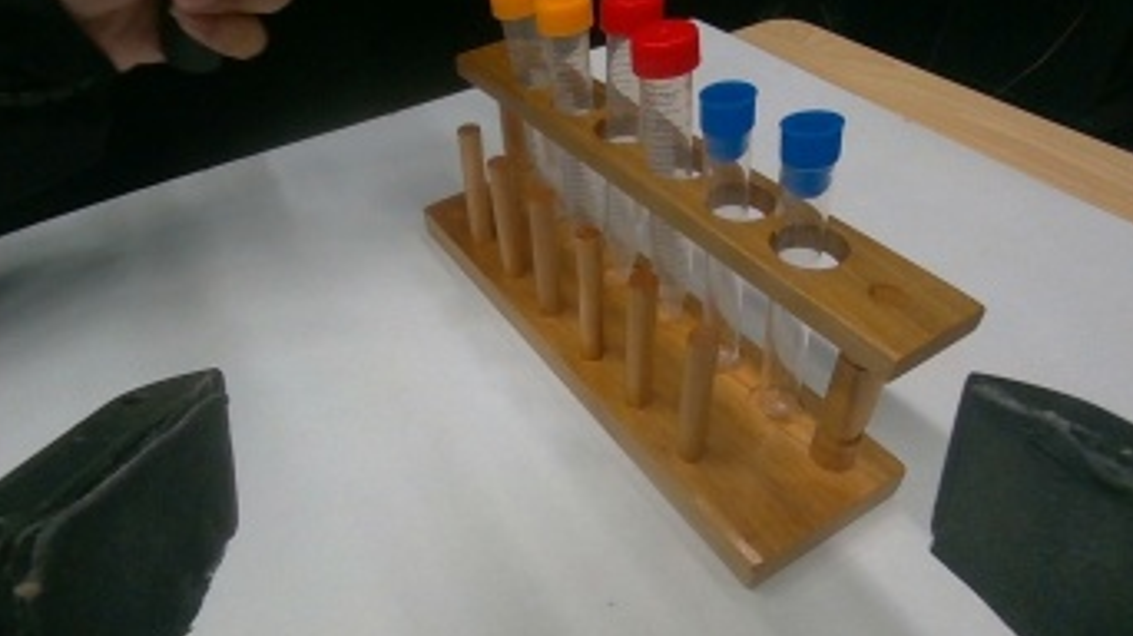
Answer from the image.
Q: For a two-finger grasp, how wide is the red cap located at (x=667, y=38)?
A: 2.0 cm
